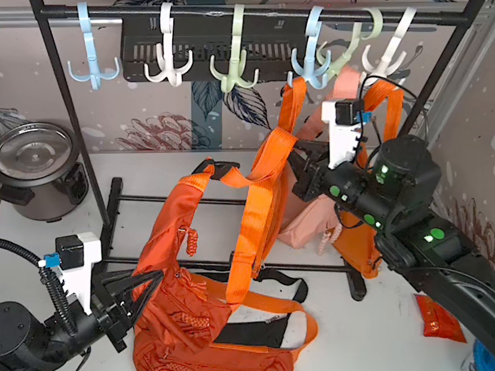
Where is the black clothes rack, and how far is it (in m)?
(427, 6), 0.936 m
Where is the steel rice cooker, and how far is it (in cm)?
(37, 169), 98.4 cm
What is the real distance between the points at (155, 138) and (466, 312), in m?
0.917
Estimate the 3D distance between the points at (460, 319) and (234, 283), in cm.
33.8
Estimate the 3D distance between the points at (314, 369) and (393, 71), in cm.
57.3
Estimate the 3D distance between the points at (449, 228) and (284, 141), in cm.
24.0
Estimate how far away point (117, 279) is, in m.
0.548
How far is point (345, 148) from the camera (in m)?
0.592
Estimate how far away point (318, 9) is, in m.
0.613
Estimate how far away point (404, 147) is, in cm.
51.9
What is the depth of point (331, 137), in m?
0.586
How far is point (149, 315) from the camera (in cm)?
58.6
